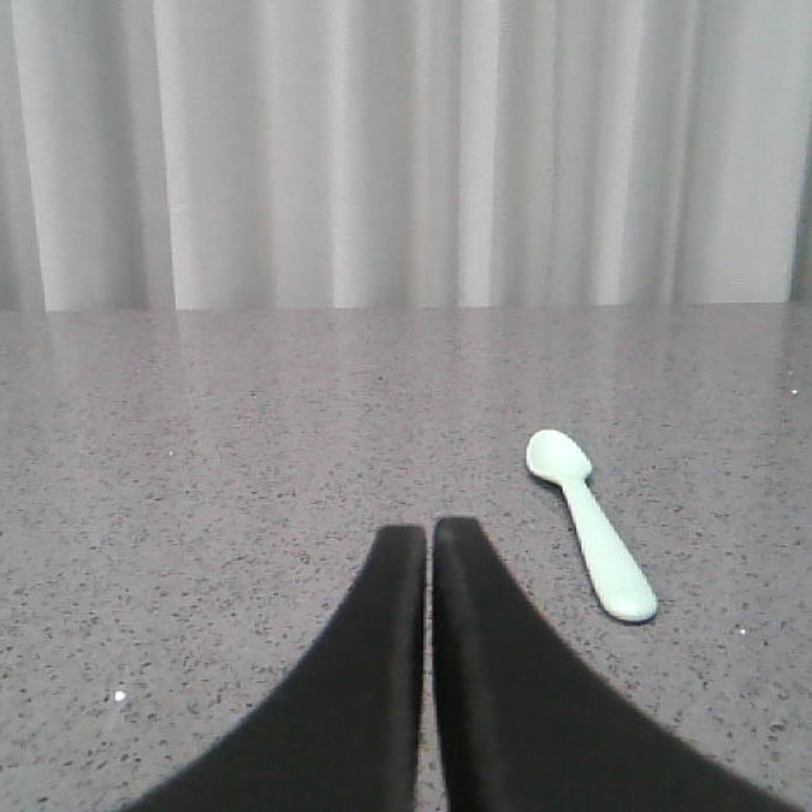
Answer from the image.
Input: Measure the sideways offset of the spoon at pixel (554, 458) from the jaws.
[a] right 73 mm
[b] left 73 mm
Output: a
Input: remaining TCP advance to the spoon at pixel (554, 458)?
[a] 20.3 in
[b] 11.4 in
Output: b
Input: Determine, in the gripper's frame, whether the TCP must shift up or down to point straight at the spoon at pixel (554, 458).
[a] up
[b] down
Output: b
